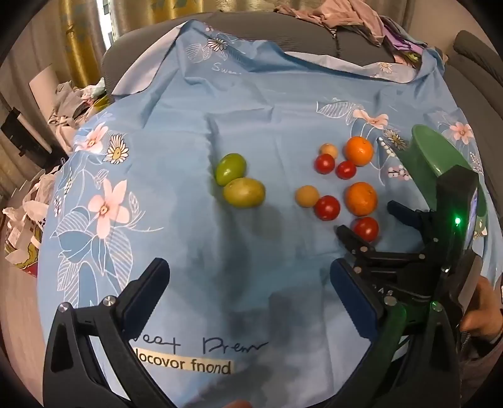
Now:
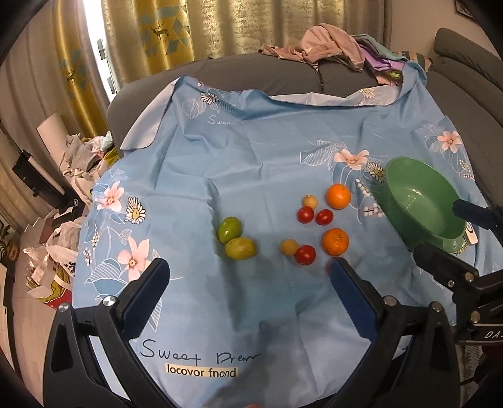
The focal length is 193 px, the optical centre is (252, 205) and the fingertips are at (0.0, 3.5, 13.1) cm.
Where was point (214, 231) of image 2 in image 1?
[210, 168]
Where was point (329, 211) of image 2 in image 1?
[351, 164]
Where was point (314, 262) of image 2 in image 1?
[338, 218]
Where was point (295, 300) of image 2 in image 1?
[319, 264]
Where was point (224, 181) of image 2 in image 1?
[227, 119]
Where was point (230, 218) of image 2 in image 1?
[233, 154]
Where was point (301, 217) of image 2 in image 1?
[320, 166]
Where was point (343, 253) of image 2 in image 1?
[371, 213]
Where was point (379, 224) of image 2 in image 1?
[405, 188]
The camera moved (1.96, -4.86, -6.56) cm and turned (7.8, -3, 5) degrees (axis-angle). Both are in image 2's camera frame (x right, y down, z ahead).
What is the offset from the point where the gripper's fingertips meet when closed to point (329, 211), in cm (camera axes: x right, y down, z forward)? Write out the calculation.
Match in image 1: (351, 164)
Lens distortion: too large to triangulate
Depth ≈ 30.2 cm
Right of the camera ≈ 12.8 cm
Down from the camera ≈ 1.1 cm
Offset = (right, down, depth) - fingertips = (12.8, 1.1, 30.2) - (0.0, 3.5, 13.1) = (12.8, -2.4, 17.1) cm
Is that point where the fingertips would close? no
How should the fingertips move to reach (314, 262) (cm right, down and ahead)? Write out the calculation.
Match in image 1: (338, 218)
Lens distortion: small
With the camera's turn undone = (338, 218) rotated by (-7.8, 3, -5) degrees = (354, 237)
Parallax in x = 354 - 314 = 40 px
Pixels from centre = 354 - 252 = 102 px
Depth = (focal length × move right - pixels from centre × move ahead) / parallax = (193 × 1.96 - 102 × (-6.56)) / 40 = (378.28 - (-669.12)) / 40 = 1047.4 / 40 = 26.2 cm
Right of the camera ≈ 9.1 cm
Down from the camera ≈ 8.3 cm
Offset = (right, down, depth) - fingertips = (9.1, 8.3, 26.2) - (0.0, 3.5, 13.1) = (9.1, 4.8, 13.1) cm
Is that point where the fingertips would close? no
